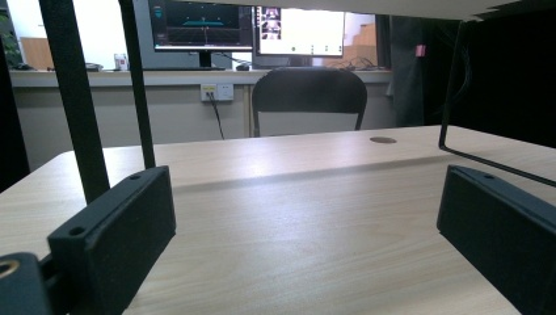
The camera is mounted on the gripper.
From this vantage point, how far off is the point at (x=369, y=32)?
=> 3226 millimetres.
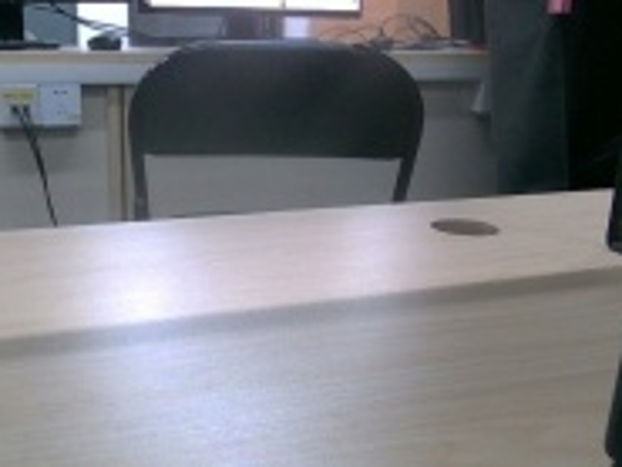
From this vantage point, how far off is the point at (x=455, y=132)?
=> 1873 millimetres.
